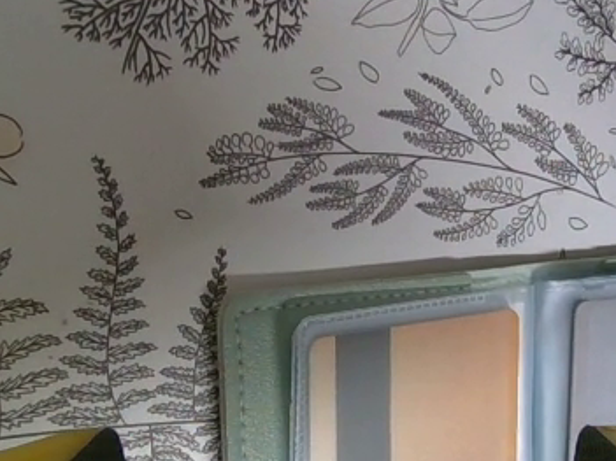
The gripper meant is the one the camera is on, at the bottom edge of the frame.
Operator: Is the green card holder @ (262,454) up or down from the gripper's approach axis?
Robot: Down.
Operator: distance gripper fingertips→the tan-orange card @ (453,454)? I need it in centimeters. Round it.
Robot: About 6 cm.
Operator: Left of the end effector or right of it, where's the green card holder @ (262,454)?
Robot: Left.
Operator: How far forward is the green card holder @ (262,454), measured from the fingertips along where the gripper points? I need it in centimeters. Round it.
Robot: About 3 cm.
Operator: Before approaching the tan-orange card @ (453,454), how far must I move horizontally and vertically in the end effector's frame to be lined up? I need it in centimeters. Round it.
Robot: Right 2 cm and down 4 cm.
